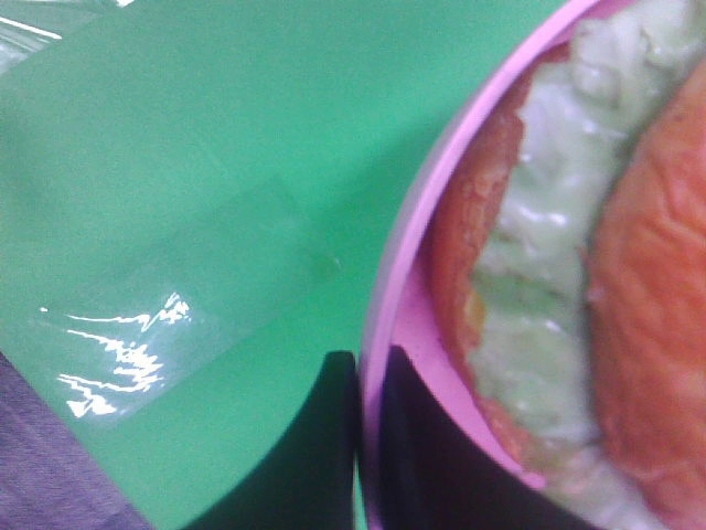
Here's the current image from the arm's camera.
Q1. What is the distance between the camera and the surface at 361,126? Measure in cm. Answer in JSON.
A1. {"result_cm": 26.1}

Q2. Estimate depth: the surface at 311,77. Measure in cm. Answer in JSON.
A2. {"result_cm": 24.7}

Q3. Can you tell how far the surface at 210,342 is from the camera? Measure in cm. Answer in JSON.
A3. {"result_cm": 24.8}

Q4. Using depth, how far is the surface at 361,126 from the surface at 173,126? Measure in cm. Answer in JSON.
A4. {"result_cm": 8.5}

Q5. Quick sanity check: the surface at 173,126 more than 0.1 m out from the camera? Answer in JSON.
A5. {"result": true}

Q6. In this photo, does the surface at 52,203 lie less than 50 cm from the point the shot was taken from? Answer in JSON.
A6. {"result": true}

